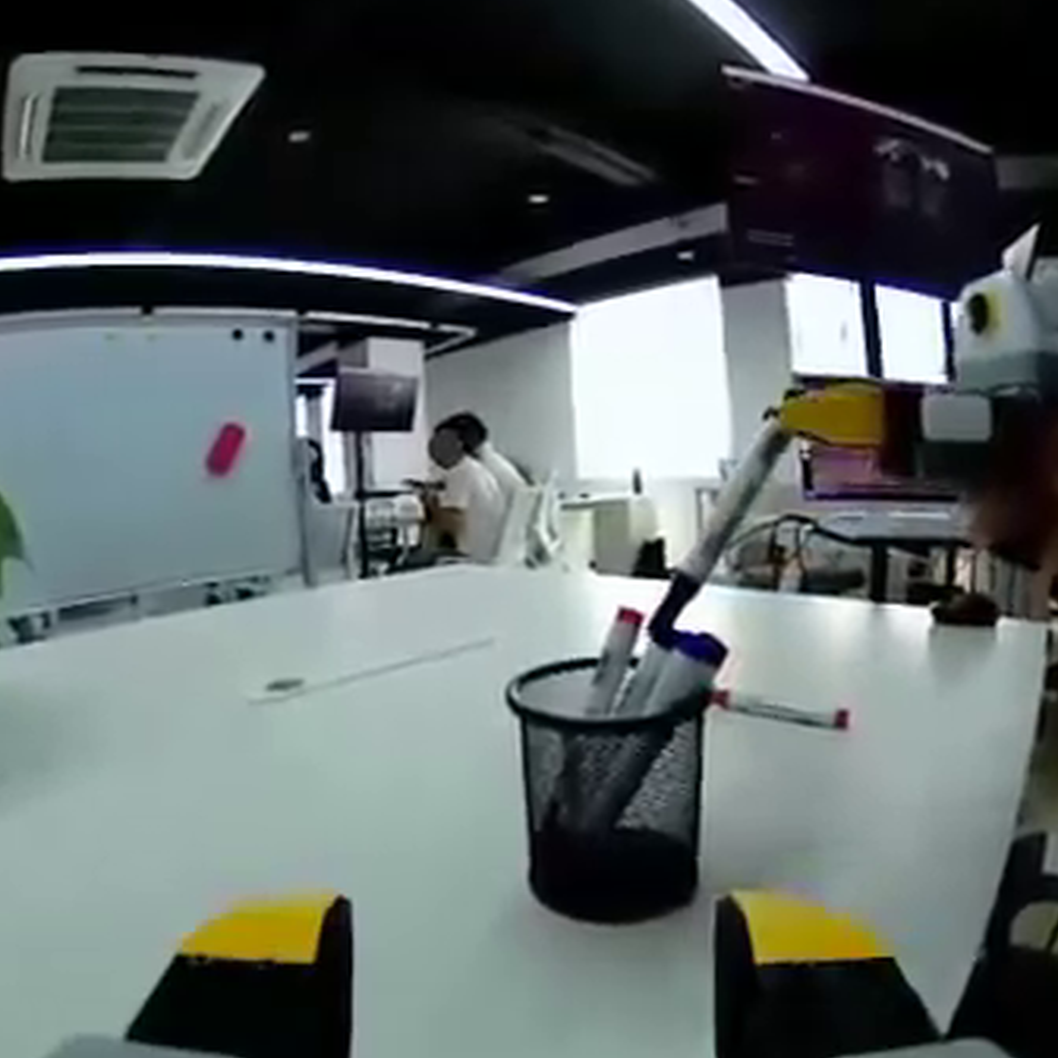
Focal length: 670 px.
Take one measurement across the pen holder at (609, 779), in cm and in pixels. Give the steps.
Actual size ≈ 7.6 cm
Opposite edges: (524, 790), (700, 790)
Size in the image = 700 − 524 = 176 px
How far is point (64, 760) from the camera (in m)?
0.453
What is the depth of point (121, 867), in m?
0.311
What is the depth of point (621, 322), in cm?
546.4
